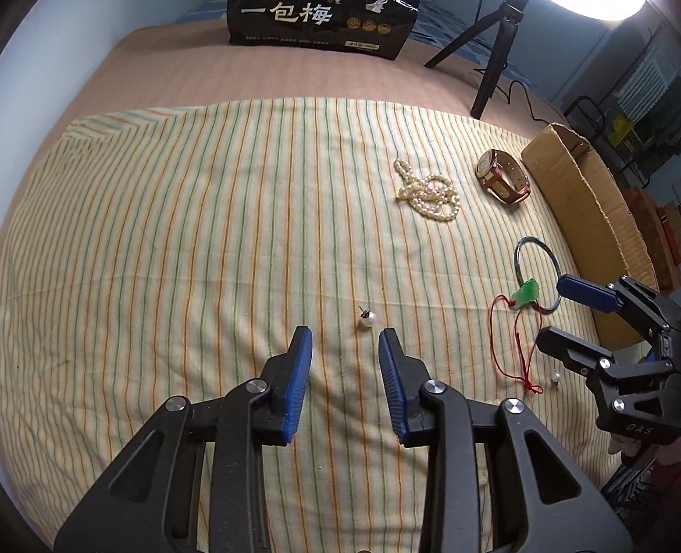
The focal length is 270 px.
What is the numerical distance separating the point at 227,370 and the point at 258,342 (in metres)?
0.022

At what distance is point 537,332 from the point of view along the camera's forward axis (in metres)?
0.163

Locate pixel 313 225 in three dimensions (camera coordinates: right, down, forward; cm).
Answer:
(-1.5, -3.0, 15.4)

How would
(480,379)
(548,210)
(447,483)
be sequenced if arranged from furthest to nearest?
(548,210)
(480,379)
(447,483)

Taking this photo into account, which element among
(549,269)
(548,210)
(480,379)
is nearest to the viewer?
(480,379)

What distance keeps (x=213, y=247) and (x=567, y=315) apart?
0.281 meters

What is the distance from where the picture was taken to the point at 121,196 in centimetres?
13.0

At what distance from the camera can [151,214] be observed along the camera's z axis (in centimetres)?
13.3

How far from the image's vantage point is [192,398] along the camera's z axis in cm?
10.9

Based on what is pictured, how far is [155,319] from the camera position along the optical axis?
4.57 inches

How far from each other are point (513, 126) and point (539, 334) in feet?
1.065

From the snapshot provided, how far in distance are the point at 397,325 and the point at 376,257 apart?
0.136 feet

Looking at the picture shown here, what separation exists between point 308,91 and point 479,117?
0.218 m

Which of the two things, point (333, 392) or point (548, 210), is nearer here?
point (333, 392)

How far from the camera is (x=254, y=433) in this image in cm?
6.2

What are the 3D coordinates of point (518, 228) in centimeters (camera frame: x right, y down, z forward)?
(15.5, -4.1, 19.6)

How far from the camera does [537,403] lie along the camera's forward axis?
144 mm

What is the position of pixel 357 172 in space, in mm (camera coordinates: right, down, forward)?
(11, -71, 176)

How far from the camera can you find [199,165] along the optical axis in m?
0.151

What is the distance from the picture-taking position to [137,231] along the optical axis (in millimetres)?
127

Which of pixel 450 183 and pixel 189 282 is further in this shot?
pixel 450 183

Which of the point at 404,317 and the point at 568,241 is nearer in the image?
the point at 404,317

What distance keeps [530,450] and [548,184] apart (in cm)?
27.8
